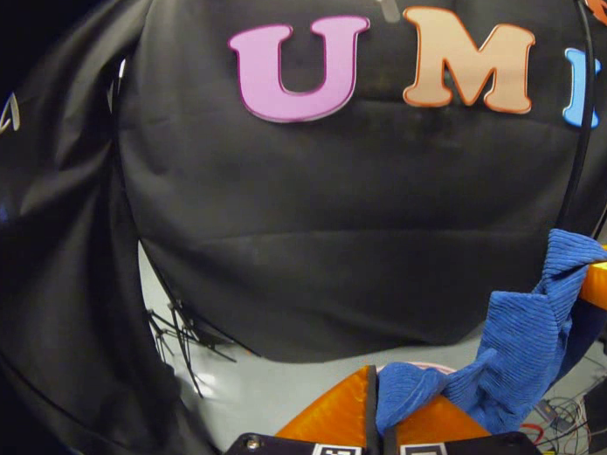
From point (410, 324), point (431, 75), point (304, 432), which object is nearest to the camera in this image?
point (304, 432)

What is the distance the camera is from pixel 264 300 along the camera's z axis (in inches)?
32.42

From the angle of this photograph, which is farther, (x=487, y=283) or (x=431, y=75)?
(x=487, y=283)

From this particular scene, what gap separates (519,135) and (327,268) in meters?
0.640

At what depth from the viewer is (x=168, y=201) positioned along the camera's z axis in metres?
0.687

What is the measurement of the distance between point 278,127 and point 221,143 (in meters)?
0.138

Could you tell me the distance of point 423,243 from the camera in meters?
0.689

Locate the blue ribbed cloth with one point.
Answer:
(520, 349)

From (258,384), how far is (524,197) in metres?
1.173

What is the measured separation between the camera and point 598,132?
37.1cm

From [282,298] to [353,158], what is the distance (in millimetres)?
496

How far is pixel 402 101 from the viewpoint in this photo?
0.497 m

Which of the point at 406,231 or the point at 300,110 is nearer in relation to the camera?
the point at 300,110

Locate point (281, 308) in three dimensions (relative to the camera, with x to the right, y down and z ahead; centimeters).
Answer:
(-7.7, 28.1, 83.7)

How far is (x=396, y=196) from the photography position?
0.622 metres

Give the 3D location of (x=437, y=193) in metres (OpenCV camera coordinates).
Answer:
(0.313, -0.098, 0.605)

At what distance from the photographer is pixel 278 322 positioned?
0.874m

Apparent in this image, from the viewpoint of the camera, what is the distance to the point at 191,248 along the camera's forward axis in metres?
0.747
